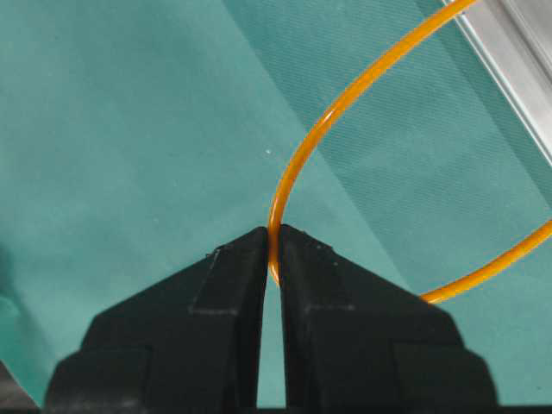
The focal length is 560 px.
- Which is farther away in this picture, point (187, 283) or point (97, 28)?
- Point (97, 28) is the farther one.
- Range to point (511, 59) in centimetres?
- Somewhere near 22.9 centimetres.
- Please verify whether the lens is less than 80 centimetres from point (35, 347). True or false?
- true
- Depth to point (228, 28), please. I need it in centimetres.
- Approximately 27.7 centimetres.
- Which is at less depth: point (51, 34) or point (215, 280)?
- Pretty sure it's point (215, 280).
